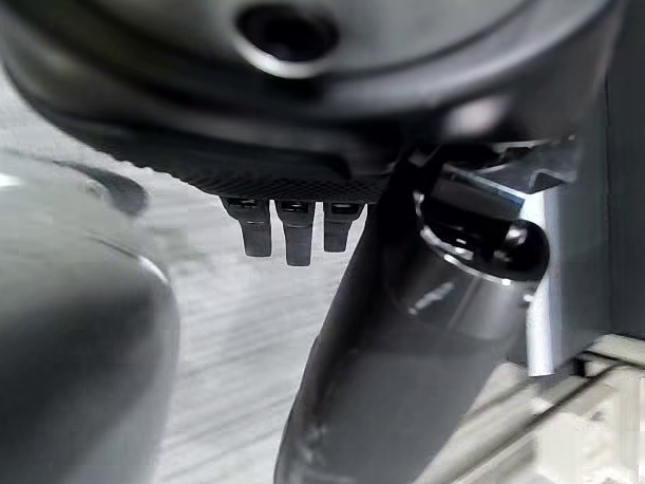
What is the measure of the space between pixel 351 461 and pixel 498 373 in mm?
1017

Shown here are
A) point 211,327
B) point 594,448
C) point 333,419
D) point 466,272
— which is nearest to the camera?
point 466,272

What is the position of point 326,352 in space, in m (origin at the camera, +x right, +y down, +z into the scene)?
(0.001, 0.026, 0.074)

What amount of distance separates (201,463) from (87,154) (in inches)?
22.40

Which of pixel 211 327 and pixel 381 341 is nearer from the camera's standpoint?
pixel 381 341

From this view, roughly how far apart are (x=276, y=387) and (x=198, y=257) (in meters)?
0.307

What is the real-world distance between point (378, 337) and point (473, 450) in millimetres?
1075

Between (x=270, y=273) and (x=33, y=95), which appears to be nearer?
(x=33, y=95)

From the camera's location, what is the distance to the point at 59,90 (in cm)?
5.4

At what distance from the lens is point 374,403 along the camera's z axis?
0.215ft

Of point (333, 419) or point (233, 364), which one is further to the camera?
point (233, 364)

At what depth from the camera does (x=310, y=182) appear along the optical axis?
2.89 inches

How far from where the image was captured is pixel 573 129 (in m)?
0.049

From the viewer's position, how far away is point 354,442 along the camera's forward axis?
0.071 meters

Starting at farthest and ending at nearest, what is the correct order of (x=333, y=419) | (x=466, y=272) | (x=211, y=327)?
1. (x=211, y=327)
2. (x=333, y=419)
3. (x=466, y=272)

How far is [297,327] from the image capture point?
0.661 metres

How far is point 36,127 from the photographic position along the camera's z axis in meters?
0.477

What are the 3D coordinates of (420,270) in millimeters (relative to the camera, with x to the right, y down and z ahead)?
(16, 5, 52)

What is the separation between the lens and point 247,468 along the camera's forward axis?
633mm

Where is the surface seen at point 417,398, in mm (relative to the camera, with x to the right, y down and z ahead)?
(19, 32, 63)

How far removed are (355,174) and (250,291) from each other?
0.585 m

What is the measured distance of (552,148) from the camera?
0.047 meters

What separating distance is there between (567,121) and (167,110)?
0.061m
